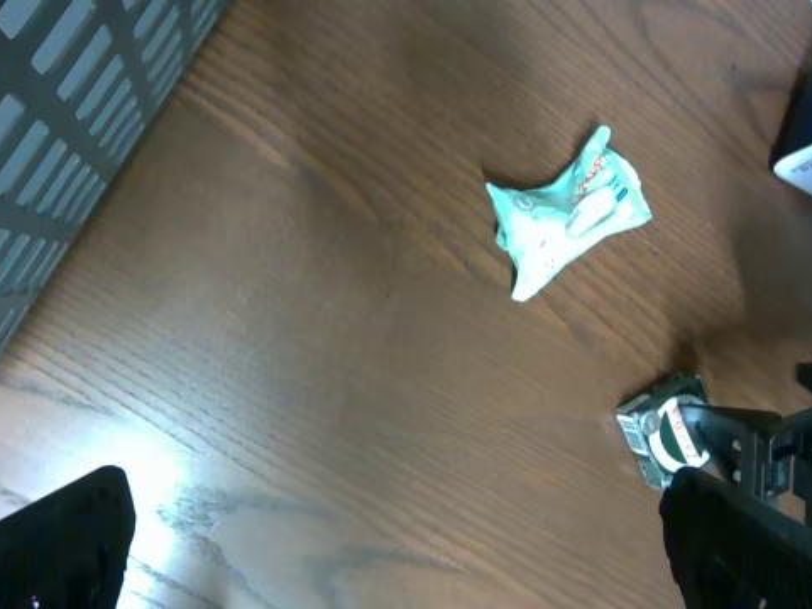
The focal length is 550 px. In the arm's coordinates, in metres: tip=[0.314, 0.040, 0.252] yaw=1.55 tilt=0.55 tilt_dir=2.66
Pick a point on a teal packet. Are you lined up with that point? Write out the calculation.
Teal packet: at (560, 217)
Spot straight below the gripper: (281, 371)
Offset right in the image ≈ 0.172 m
Offset up in the image ≈ 0.101 m
Image right, in the arm's axes = (cos(yaw), sin(yaw)) = (cos(1.55), sin(1.55)) = (0.021, 1.000)
Image up, in the arm's axes = (-sin(yaw), cos(yaw)) = (-1.000, 0.021)
Move = offset right × image right + offset up × image up = 0.172 × (0.021, 1.000) + 0.101 × (-1.000, 0.021) = (-0.097, 0.174) m
Goal = tip + move = (0.314, 0.040) + (-0.097, 0.174) = (0.217, 0.214) m
Distance to move = √((-0.097)² + 0.174²) = 0.199 m
Lined up (within 0.02 m)? 0.199 ≥ 0.02, so no
